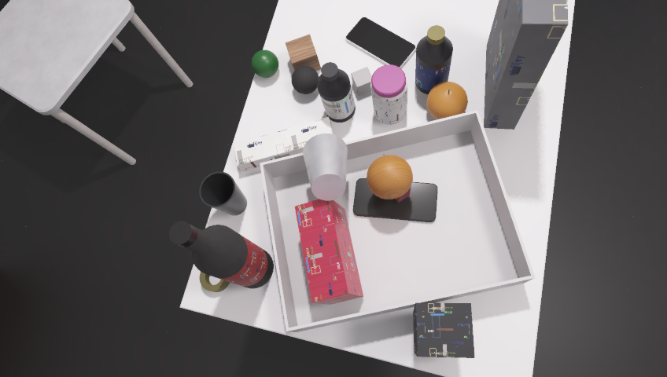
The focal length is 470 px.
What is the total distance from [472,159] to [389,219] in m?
0.191

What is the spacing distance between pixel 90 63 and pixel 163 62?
53.9cm

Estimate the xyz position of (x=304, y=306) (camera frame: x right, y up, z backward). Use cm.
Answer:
(-5.2, -21.1, -82.8)

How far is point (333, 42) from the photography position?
3.262 feet

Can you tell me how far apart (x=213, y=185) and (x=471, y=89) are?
53.1 cm

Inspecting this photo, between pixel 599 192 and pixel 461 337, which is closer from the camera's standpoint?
pixel 461 337

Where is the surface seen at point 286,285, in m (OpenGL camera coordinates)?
(-0.081, -0.169, -0.807)

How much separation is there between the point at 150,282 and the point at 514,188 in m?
1.297

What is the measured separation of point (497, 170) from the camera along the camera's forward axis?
30.68 inches

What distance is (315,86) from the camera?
934 mm

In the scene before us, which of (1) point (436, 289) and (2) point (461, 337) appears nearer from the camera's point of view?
(2) point (461, 337)

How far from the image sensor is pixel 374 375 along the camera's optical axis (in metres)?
1.436

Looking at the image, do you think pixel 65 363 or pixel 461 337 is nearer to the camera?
pixel 461 337

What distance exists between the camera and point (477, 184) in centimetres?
85.1

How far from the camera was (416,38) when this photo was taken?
38.08 inches

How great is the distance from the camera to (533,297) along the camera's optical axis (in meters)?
0.780

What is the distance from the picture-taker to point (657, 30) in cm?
165.1
